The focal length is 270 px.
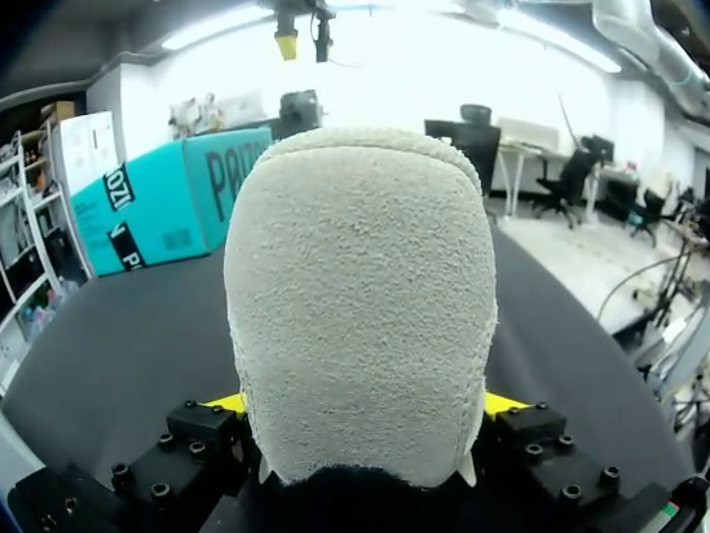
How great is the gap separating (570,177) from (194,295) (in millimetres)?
3165

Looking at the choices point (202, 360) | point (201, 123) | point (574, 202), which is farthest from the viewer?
point (201, 123)

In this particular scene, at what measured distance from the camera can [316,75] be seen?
2429 mm

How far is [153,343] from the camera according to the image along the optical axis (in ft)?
0.592

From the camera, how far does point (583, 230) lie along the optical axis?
2.291 m

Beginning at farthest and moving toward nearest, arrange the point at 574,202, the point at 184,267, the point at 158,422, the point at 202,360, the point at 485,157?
the point at 574,202 → the point at 485,157 → the point at 184,267 → the point at 202,360 → the point at 158,422

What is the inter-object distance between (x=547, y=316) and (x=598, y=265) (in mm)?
2409

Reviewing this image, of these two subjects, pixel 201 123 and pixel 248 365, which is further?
pixel 201 123

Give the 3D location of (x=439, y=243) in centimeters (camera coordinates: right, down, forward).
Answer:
(1.7, -0.5, 5.5)

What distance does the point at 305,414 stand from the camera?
58 mm

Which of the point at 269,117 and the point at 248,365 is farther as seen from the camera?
the point at 269,117

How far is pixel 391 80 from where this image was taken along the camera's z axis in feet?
8.109

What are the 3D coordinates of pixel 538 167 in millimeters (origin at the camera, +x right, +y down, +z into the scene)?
(2406, -1384, 2873)

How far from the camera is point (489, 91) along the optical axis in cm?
247.6

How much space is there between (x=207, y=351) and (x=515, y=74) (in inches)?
152.52

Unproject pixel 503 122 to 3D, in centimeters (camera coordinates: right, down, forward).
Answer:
(178.7, -183.1, 267.0)

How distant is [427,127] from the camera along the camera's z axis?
255.8 centimetres

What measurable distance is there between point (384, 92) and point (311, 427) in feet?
10.404

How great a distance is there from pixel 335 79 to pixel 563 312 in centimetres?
311.0

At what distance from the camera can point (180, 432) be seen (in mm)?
61

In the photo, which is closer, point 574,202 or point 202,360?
point 202,360

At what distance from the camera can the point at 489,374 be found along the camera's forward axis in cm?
13.5

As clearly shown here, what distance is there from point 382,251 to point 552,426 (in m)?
0.073
